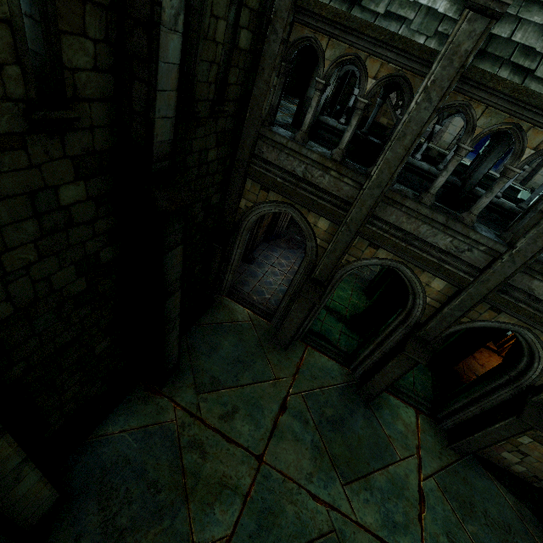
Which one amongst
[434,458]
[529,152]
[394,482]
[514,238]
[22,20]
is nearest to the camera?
[22,20]

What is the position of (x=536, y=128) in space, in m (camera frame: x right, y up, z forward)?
(4.69, 2.53, 4.80)

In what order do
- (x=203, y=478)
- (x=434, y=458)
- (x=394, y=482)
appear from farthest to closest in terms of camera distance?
(x=434, y=458), (x=394, y=482), (x=203, y=478)

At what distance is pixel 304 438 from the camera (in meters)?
7.38

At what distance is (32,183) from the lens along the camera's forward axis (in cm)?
299

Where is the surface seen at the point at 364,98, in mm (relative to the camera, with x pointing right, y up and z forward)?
(1889, 3510, 5520)

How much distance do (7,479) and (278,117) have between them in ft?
44.7

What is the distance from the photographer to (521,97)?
4516 millimetres

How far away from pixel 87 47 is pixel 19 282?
279 cm

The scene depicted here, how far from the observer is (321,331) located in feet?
35.4

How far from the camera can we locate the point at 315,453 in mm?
7188

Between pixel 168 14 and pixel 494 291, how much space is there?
7523mm

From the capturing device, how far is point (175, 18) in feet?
9.92

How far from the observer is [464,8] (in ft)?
13.8

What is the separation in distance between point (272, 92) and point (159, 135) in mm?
3583

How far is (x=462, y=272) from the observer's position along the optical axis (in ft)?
20.3

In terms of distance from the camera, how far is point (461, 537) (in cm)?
686

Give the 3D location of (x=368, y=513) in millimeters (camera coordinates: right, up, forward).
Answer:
(2354, -5869, 6578)

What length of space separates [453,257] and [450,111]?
641 centimetres

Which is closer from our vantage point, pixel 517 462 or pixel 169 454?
pixel 169 454

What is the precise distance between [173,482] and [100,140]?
6.63 meters

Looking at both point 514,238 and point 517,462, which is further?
point 517,462
